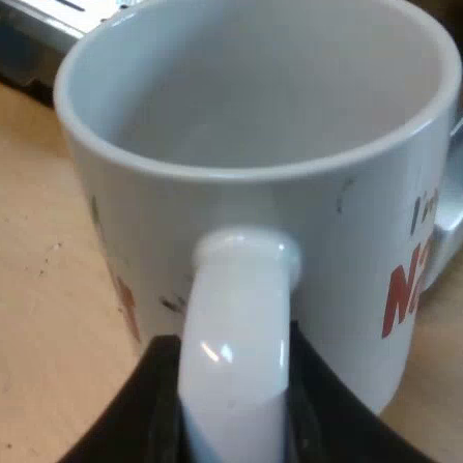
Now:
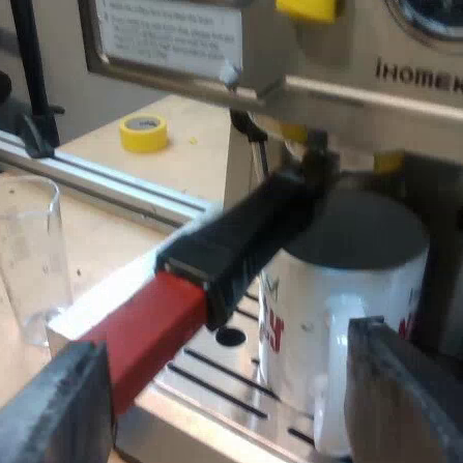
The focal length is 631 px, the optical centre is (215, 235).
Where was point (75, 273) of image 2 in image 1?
out of view
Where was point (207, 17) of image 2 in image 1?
out of view
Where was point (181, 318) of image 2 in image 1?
out of view
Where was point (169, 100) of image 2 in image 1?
out of view
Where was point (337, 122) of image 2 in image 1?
out of view
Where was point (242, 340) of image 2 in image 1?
out of view
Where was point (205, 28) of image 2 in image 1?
out of view
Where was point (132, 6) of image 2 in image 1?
out of view
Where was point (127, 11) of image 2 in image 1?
out of view
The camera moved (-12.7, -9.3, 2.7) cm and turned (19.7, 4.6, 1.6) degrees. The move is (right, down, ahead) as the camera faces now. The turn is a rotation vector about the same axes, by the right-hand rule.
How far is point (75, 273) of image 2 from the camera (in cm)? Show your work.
In image 1: out of view, so can't triangulate
Depth ≈ 53.9 cm
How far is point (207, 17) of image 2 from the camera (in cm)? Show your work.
In image 1: out of view, so can't triangulate
Depth ≈ 22.8 cm
